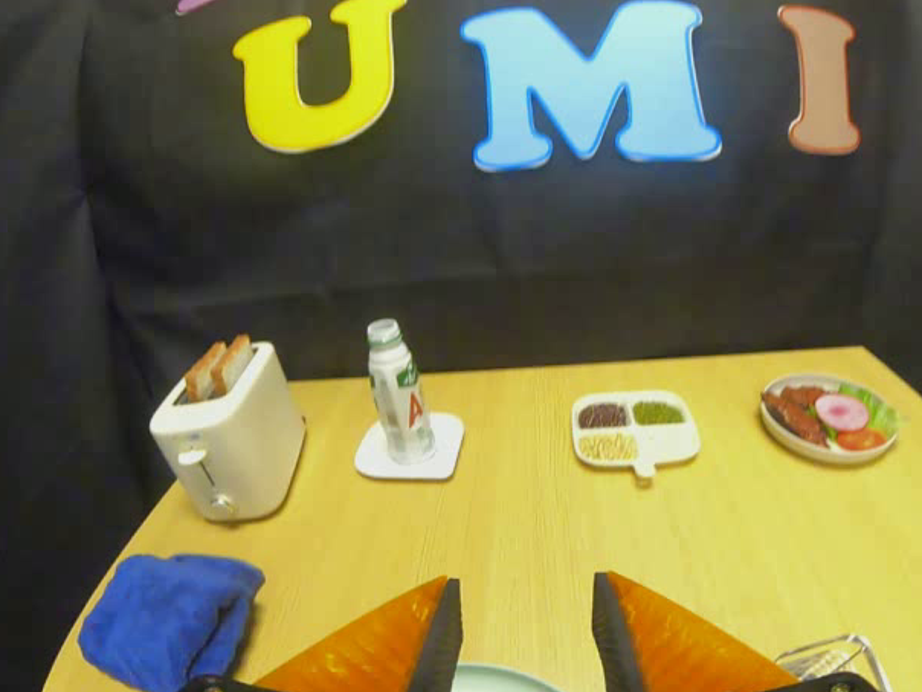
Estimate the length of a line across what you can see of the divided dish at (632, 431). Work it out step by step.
True size ~ 16.9 cm
Edges: (571, 436), (699, 436)
Size in pixels = 699 - 571 = 128 px
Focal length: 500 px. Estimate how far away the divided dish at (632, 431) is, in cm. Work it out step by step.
Depth = focal length * true size / size in pixels = 500 * 16.9 / 128 = 66.0 cm
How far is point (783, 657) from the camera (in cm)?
32.4
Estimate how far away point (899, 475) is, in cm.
52.8
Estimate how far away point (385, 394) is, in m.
0.54
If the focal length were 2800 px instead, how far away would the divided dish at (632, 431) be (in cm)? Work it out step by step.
Depth = focal length * true size / size in pixels = 2800 * 16.9 / 128 = 369.7 cm
